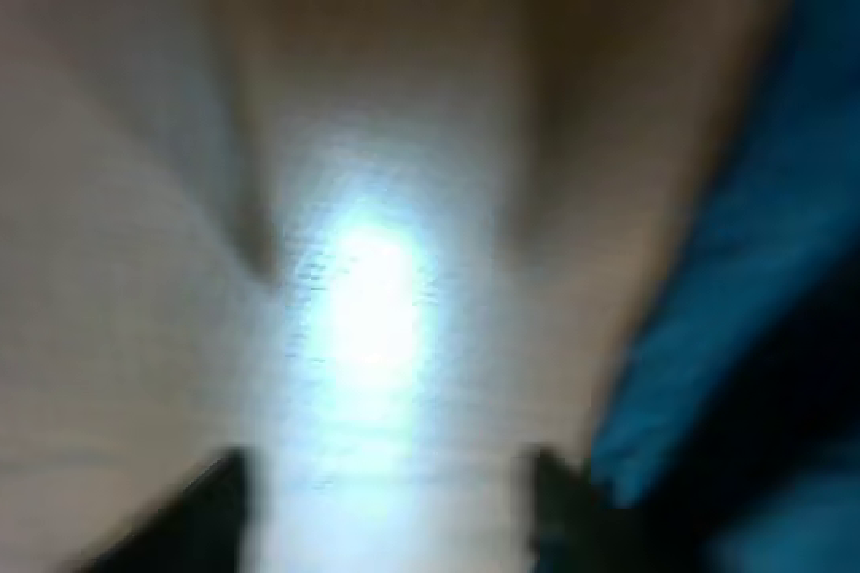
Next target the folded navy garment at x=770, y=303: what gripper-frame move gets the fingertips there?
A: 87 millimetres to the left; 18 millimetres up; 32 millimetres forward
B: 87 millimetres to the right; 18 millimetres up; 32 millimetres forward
B: 87 millimetres to the right; 18 millimetres up; 32 millimetres forward
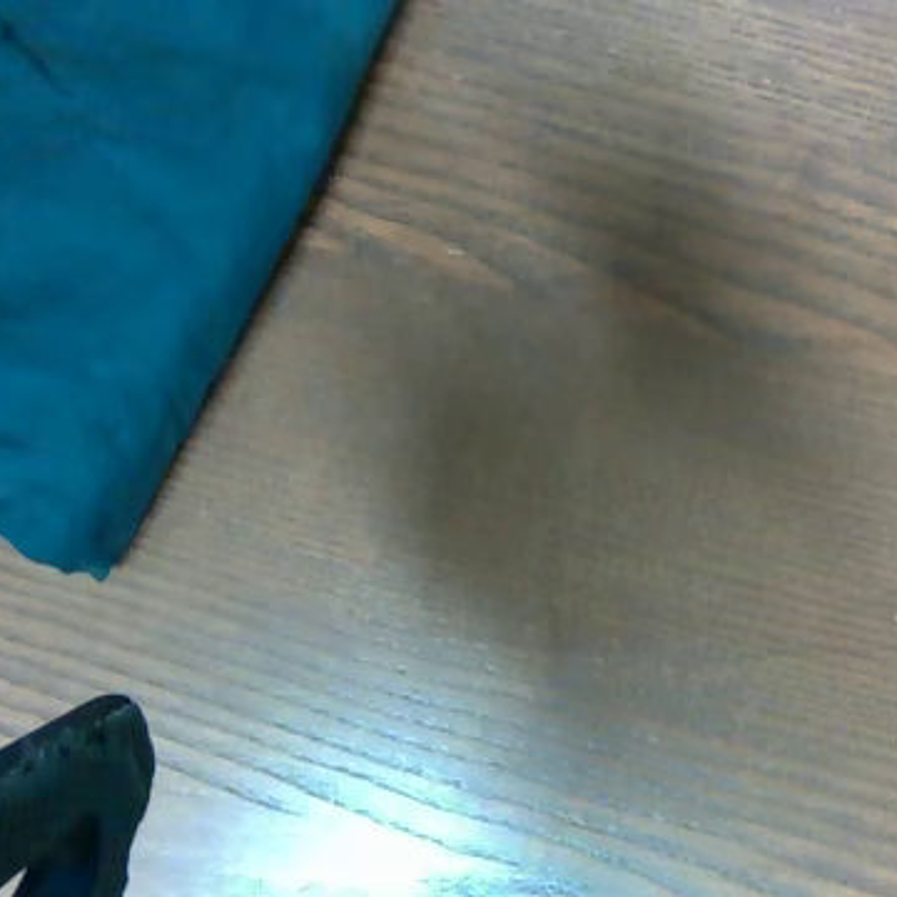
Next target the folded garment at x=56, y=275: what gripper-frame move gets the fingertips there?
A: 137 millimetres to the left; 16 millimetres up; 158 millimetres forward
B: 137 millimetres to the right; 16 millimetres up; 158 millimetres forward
A: 137 millimetres to the left; 16 millimetres up; 158 millimetres forward
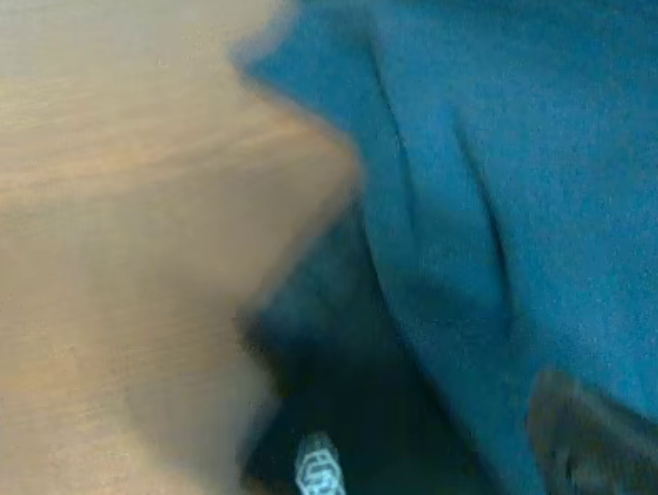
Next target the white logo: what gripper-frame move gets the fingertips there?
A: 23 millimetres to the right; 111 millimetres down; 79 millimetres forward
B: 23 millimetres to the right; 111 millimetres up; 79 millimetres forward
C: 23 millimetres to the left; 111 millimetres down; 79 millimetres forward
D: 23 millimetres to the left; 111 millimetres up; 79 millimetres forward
A: 23 millimetres to the right; 111 millimetres down; 79 millimetres forward
